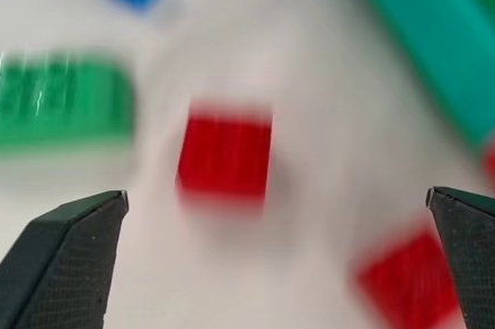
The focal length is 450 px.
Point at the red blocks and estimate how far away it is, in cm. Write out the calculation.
Position in the image: (224, 156)
Opposite edges: (220, 199), (228, 109)
Size in the image = √((228 − 220)² + (199 − 109)²) = 90 px
Real size ≈ 3.5 cm
Distance from the camera = focal length × real size / size in the image = 450 × 3.5 / 90 = 17.5 cm
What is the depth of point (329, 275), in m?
0.159
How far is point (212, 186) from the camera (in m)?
0.160
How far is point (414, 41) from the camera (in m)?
0.177
